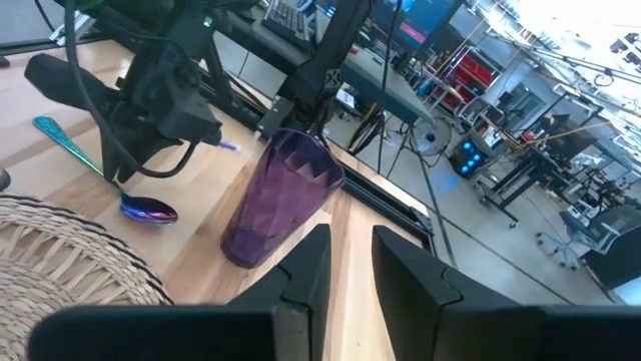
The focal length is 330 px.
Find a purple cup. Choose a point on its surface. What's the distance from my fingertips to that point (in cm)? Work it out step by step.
Where the fingertips would meet: pixel (352, 237), depth ≈ 10.9 cm
Purple cup: pixel (285, 190), depth ≈ 31.4 cm
Ahead = object depth − fingertip depth = 31.4 − 10.9 = 20.5 cm
Right of the fingertips ≈ -4.4 cm
Down from the fingertips ≈ -1.1 cm
Distance = √(ahead² + right² + down²) = √(20.5² + (-4.4)² + (-1.1)²) = 21.0 cm
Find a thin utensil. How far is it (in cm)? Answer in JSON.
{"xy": [143, 210], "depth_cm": 34.3}
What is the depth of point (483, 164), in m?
4.516
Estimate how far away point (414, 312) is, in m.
0.070
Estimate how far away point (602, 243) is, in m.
4.270
